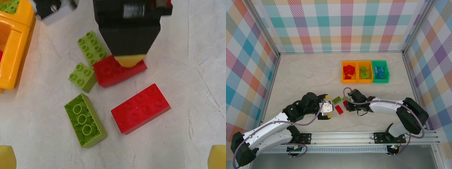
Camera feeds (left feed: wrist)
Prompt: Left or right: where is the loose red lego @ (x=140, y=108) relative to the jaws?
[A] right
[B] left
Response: A

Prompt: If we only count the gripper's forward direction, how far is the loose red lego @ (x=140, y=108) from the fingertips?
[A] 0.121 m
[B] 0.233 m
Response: A

